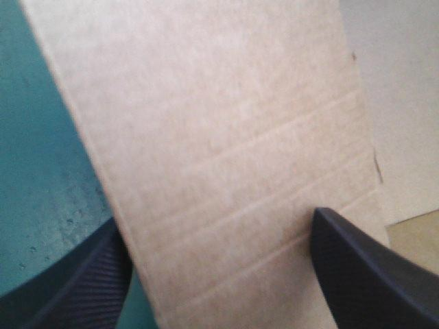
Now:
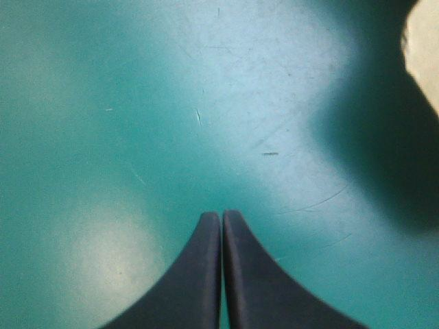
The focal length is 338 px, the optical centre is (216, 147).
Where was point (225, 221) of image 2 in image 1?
on the gripper
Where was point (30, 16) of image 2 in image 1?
out of view
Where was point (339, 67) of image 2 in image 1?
out of view
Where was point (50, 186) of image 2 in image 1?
out of view
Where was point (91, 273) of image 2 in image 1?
out of view
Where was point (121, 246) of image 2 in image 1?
out of view
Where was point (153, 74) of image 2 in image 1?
out of view
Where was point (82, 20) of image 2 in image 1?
out of view
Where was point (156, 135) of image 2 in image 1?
out of view
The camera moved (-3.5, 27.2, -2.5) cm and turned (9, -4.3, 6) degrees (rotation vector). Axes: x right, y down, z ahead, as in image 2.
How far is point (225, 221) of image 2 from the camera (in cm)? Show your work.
Same point in image 1: it moves with the camera, so can't triangulate
Depth by eye ≈ 10.6 cm
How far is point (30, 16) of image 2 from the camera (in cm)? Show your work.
Same point in image 1: out of view, so can't triangulate
Depth by eye ≈ 23.1 cm
